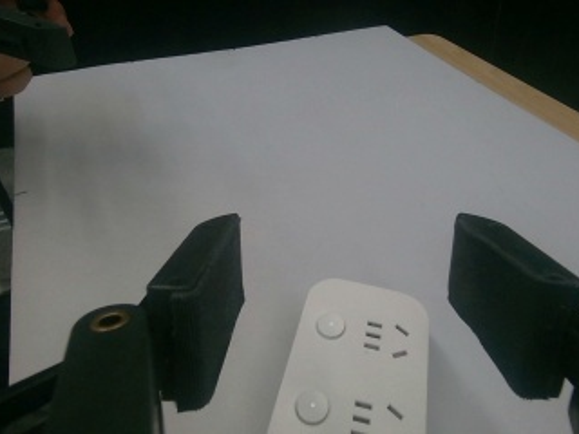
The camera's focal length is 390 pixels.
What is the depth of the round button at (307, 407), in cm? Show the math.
Real size: about 1.4 cm
Edges: (295, 407), (328, 407)
Size in the image = 328 - 295 = 33 px
Distance from the camera = focal length * real size / size in the image = 390 * 1.4 / 33 = 16.5 cm
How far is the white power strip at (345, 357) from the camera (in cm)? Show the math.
Real size: about 6.8 cm
Edges: (290, 357), (427, 357)
Size in the image = 427 - 290 = 137 px
Distance from the camera = focal length * real size / size in the image = 390 * 6.8 / 137 = 19.4 cm
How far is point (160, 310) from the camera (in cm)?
6.7
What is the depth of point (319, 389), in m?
0.180
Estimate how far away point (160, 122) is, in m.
0.387
